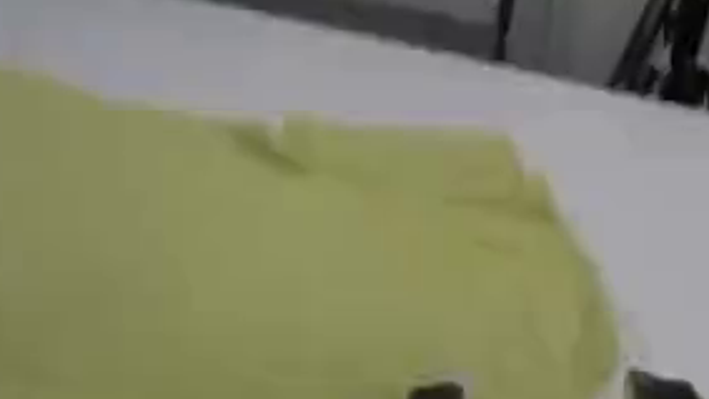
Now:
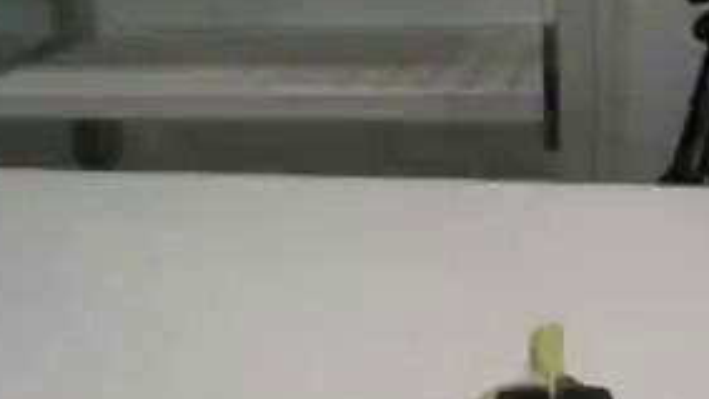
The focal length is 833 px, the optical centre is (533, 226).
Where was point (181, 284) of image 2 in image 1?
[187, 78]
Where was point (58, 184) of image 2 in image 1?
out of view
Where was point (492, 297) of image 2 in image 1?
[428, 131]
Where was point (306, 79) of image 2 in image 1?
out of view
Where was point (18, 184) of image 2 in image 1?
out of view
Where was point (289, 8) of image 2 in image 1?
out of view
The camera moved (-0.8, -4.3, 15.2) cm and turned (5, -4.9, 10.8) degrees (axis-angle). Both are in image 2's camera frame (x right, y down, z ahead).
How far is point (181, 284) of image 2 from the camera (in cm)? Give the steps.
Same point in image 1: (187, 78)
Lens distortion: small
Corrected for the turn = (187, 78) rotated by (-5, 4.9, -10.8) degrees = (256, 213)
Shift in x = 256 - 181 = 75 px
Pixels from centre = 256 - 533 = -277 px
Depth = (focal length * move right - pixels from centre * move ahead) / shift = (833 * (-0.8) - (-277) * 15.2) / 75 = (-666.4 - (-4210.4)) / 75 = 3544 / 75 = 47.3 cm
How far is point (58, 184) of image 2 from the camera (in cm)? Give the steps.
Same point in image 1: out of view, so can't triangulate
Estimated depth: about 62.3 cm
